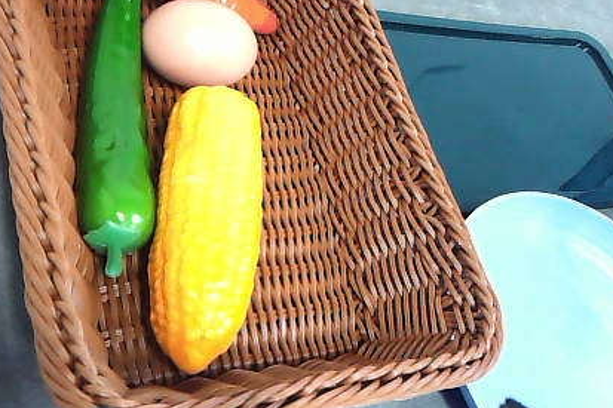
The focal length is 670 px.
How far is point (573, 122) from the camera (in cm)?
52.7
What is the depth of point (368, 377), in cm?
26.2
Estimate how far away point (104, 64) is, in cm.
31.6
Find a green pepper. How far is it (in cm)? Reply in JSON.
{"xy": [116, 125], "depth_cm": 30.0}
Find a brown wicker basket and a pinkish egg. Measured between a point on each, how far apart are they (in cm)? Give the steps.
Brown wicker basket: pixel (395, 260), depth ≈ 33.9 cm
Pinkish egg: pixel (198, 43), depth ≈ 33.7 cm
Offset in the image plane ≈ 14.7 cm
Depth offset = 33.9 - 33.7 = 0.2 cm
Straight-line distance = sqrt(offset in the image plane^2 + depth offset^2) = sqrt(14.7^2 + 0.2^2) = 14.7 cm
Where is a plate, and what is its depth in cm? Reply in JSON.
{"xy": [595, 349], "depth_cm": 41.4}
